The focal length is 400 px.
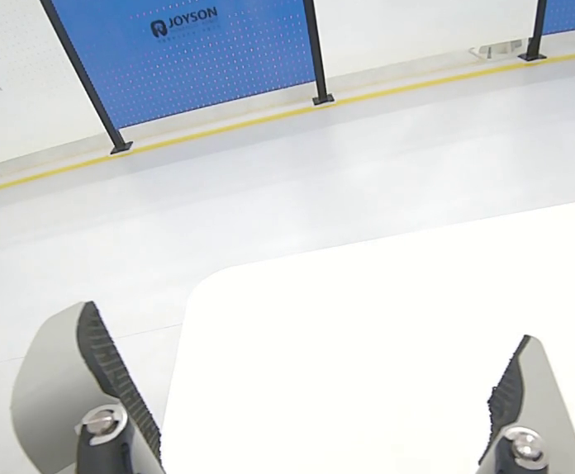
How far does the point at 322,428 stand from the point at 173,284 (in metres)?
1.51

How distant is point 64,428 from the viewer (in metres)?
0.09

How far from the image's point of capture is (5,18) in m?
2.50

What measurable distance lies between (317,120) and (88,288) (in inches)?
66.54

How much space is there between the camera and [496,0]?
264.8 centimetres

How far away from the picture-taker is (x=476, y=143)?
208.3 cm

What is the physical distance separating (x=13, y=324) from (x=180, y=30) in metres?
1.91

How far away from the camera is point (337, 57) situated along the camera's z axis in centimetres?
277.1

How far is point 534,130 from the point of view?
2072mm

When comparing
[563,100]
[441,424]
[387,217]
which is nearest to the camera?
[441,424]

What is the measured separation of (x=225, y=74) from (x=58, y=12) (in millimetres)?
980

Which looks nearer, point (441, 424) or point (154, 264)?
point (441, 424)

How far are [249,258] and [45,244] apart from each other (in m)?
1.23

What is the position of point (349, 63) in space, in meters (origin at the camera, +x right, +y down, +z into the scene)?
(0.408, -1.107, 2.797)

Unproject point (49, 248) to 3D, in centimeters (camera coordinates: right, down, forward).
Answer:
(-124.6, 6.1, 213.3)

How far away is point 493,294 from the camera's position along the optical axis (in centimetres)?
33.0

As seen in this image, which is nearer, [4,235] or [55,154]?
[4,235]

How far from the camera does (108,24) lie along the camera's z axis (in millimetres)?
2577

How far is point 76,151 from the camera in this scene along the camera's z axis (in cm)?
300.9

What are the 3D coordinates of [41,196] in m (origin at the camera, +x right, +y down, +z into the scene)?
(-1.565, -0.252, 2.660)

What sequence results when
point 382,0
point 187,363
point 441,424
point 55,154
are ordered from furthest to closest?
1. point 55,154
2. point 382,0
3. point 187,363
4. point 441,424

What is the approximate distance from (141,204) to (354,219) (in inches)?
48.03

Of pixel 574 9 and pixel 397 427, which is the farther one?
pixel 574 9
